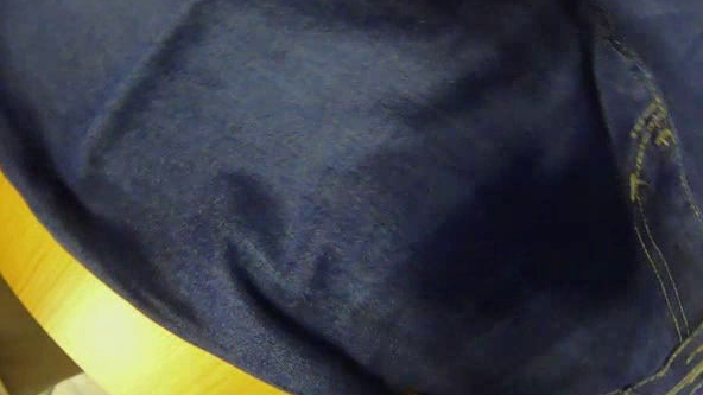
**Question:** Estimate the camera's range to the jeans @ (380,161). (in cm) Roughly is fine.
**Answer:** Around 11 centimetres.

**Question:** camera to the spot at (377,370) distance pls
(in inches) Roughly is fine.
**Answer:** Around 4 inches.

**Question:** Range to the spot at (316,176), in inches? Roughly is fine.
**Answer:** Around 4 inches.

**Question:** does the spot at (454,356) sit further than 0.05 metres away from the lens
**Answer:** Yes.

